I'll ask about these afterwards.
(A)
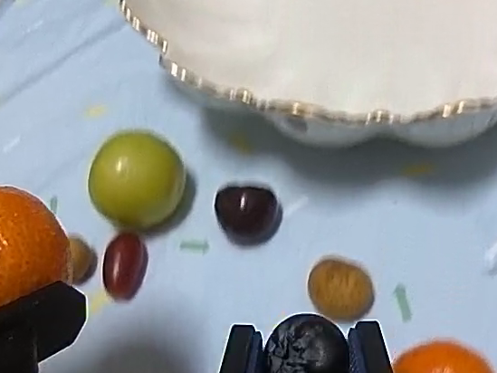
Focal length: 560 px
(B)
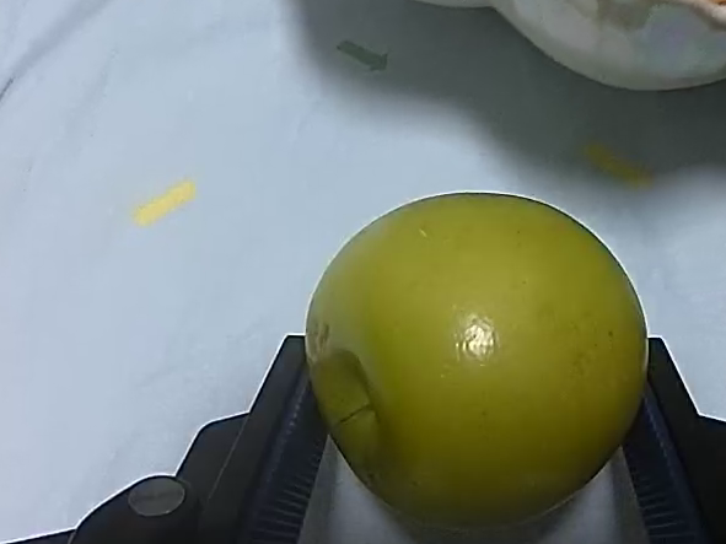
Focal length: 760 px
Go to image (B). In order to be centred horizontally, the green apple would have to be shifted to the left.
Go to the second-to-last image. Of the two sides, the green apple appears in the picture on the left.
